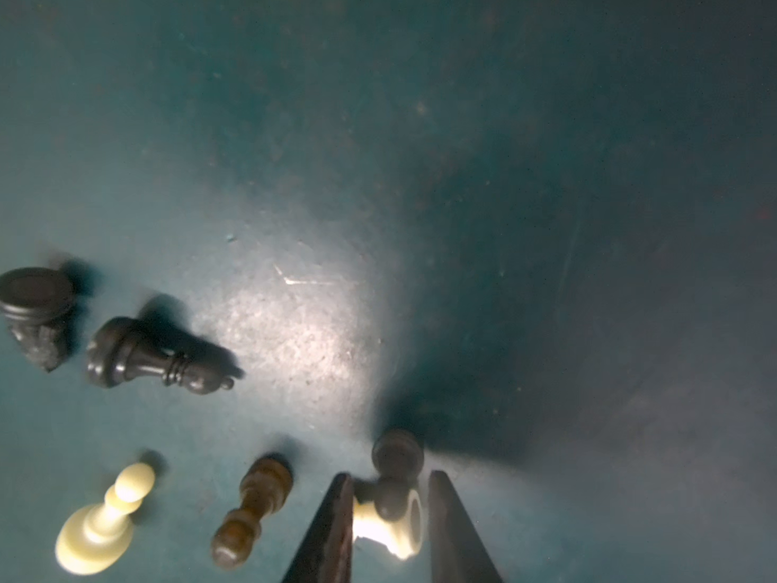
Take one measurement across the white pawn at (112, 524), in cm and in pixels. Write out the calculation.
Actual span ≈ 1.8 cm
Opposite edges: (95, 504), (129, 543)
Span in the image = sqrt((129 - 95)^2 + (543 - 504)^2) = 52 px
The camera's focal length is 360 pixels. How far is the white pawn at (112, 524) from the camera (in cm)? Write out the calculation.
Distance = focal length * actual span / span in the image = 360 * 1.8 / 52 = 12.5 cm
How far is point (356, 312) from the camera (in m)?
0.107
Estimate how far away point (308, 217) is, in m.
0.102
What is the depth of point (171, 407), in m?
0.125
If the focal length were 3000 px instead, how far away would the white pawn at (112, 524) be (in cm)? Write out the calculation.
Distance = focal length * actual span / span in the image = 3000 * 1.8 / 52 = 103.8 cm
